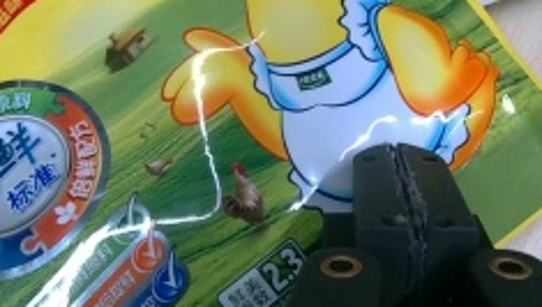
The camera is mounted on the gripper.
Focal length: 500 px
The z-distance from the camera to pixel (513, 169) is 10.8 cm.
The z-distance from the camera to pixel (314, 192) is 9.6 cm.
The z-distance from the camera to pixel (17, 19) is 12.5 cm.
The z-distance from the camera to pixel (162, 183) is 10.8 cm.
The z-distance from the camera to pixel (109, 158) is 11.0 cm.
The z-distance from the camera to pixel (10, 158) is 11.3 cm.
